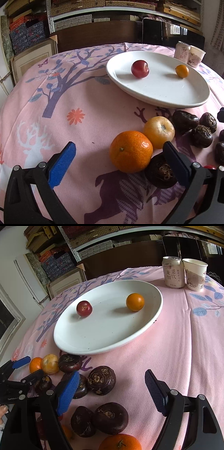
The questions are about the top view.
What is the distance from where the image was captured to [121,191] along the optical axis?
9.5 cm

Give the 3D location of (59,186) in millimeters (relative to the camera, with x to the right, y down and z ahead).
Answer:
(-68, 93, 97)

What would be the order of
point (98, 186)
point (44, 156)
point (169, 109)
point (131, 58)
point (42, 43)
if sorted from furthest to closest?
point (42, 43)
point (131, 58)
point (169, 109)
point (44, 156)
point (98, 186)

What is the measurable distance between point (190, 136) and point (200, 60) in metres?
0.363

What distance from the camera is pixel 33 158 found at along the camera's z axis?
0.384ft

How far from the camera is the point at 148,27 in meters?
1.887

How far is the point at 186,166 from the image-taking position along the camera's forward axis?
58 mm

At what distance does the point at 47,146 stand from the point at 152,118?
15.4cm

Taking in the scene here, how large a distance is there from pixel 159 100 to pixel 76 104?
143 millimetres

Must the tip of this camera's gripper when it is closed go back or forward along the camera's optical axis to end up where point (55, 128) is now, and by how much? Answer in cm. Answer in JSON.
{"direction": "forward", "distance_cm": 2.4}

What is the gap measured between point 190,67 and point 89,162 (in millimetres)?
347

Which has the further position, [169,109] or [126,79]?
[126,79]

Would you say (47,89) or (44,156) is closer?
(44,156)

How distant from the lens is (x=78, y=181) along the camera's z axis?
10.4 cm

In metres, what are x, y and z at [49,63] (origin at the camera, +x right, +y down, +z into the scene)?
(-0.274, -0.209, 0.366)

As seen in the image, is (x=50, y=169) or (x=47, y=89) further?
(x=47, y=89)

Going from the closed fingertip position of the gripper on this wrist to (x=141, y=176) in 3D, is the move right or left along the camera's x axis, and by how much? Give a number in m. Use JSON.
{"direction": "right", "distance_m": 0.026}

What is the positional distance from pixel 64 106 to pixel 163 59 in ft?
1.033

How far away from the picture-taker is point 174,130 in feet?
0.372

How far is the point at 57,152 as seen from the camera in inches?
5.05

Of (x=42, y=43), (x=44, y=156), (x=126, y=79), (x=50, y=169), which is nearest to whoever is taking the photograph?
(x=50, y=169)

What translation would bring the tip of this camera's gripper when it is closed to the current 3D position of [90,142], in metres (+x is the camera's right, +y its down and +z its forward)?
(-0.037, 0.005, 0.009)

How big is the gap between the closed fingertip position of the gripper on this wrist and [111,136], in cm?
1.7

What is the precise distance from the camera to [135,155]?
0.088 m

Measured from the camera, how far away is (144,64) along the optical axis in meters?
0.202

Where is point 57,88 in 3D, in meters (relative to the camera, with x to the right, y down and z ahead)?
(-0.134, -0.058, 0.231)
